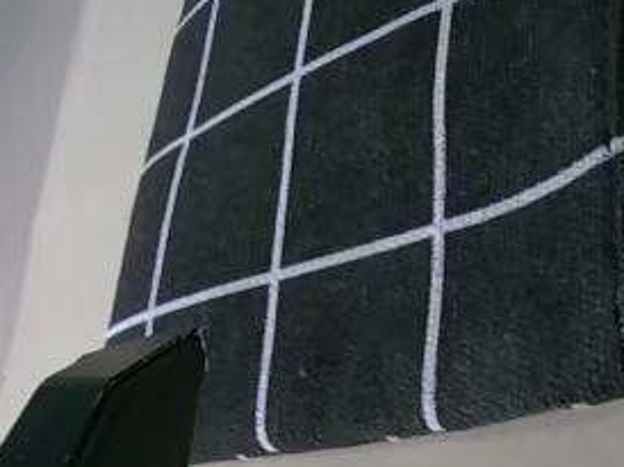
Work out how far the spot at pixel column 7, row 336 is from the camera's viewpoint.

about 243 mm

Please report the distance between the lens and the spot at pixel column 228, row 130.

about 176 mm

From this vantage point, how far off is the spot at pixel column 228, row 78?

about 184 mm

